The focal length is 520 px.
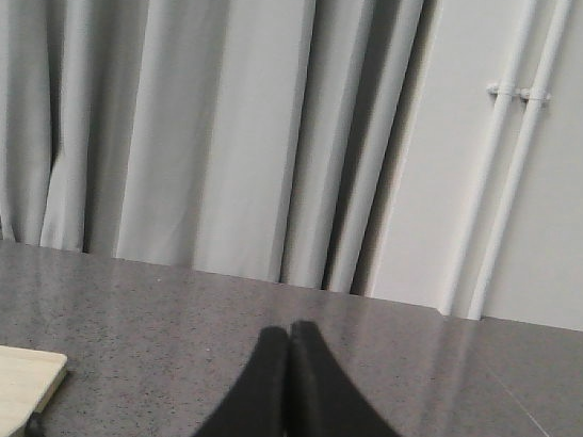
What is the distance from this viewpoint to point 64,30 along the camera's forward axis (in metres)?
0.720

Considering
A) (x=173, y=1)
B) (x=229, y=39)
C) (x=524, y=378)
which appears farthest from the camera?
(x=229, y=39)

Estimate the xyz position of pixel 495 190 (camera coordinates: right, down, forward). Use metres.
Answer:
(0.302, -0.042, 0.777)

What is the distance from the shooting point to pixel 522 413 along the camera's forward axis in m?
0.553

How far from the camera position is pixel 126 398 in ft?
1.456

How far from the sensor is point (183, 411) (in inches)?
17.37

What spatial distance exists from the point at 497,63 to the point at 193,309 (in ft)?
1.760

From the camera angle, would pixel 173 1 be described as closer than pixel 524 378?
No

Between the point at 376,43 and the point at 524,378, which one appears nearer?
the point at 524,378

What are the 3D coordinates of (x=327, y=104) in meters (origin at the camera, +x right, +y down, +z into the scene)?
(0.052, -0.163, 0.752)

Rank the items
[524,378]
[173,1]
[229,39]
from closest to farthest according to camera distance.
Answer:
1. [524,378]
2. [173,1]
3. [229,39]

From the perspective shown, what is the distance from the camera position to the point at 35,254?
28.40 inches

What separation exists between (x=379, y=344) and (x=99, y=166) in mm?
463

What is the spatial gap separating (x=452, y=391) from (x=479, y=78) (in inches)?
17.13

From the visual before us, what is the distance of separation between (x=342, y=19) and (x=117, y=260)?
0.468 metres

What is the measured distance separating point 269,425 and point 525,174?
0.795 metres

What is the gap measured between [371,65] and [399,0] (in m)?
0.092

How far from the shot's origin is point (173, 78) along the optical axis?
722 millimetres

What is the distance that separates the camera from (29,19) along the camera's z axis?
0.693 metres

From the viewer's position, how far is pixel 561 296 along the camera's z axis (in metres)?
0.837

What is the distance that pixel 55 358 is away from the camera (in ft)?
1.481

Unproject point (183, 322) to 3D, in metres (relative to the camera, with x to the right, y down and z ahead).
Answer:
(-0.125, 0.120, 0.606)

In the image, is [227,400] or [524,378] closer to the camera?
[227,400]
